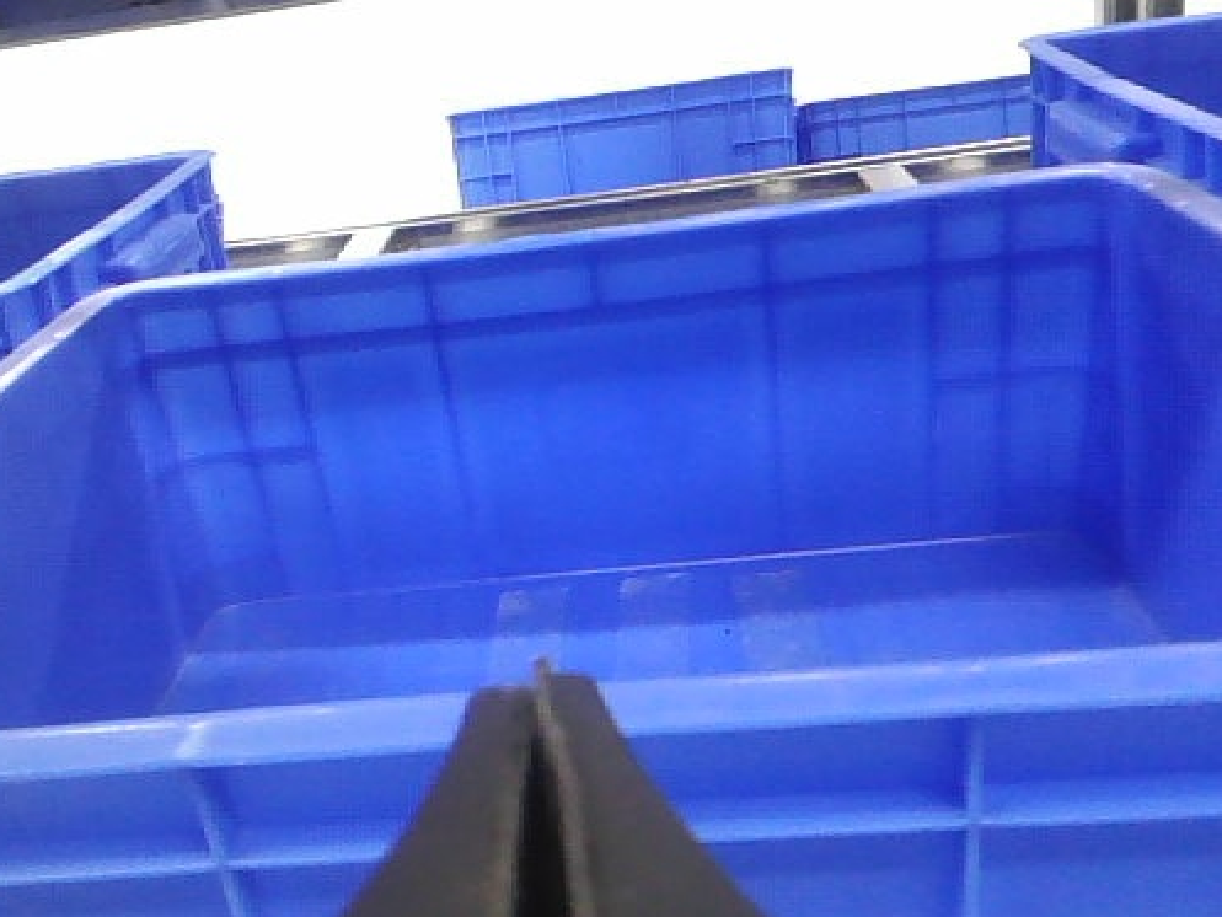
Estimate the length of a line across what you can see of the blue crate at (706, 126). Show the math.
Physical size ≈ 42.3 cm
Edges: (458, 163), (792, 116)
Size in pixels = √((792 − 458)² + (163 − 116)²) = 337 px
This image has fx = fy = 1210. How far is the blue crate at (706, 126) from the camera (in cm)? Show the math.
Depth = focal length × physical size / size in pixels = 1210 × 42.3 / 337 = 151.9 cm
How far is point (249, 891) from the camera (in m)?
0.24
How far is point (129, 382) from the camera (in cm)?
51.7
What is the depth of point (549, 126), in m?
1.55
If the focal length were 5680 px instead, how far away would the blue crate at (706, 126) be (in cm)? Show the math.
Depth = focal length × physical size / size in pixels = 5680 × 42.3 / 337 = 712.9 cm
